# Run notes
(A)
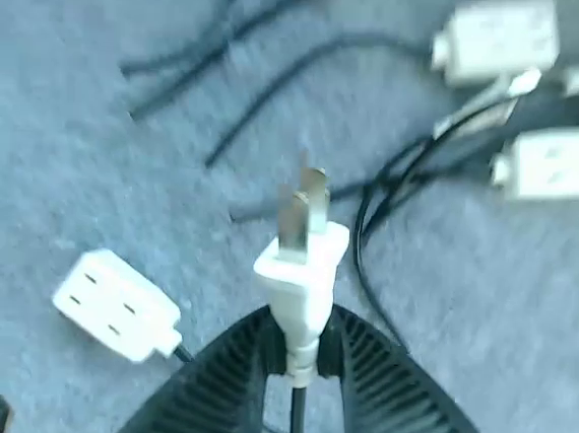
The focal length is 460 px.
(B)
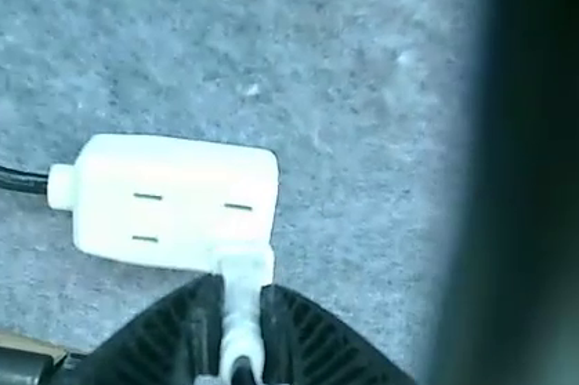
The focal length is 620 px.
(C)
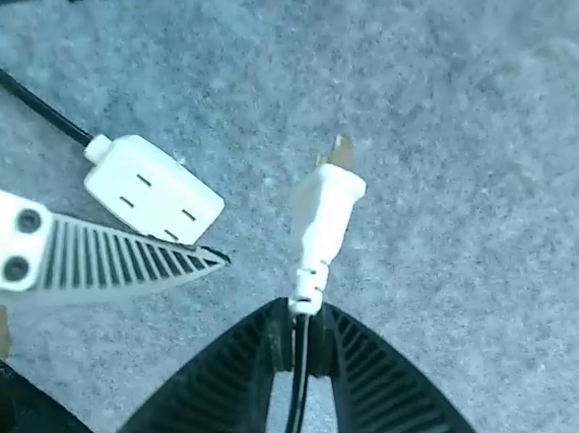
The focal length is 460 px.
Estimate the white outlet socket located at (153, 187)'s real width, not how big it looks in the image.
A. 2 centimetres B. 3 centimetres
B
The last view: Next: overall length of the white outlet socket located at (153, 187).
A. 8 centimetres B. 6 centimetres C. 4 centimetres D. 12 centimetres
B
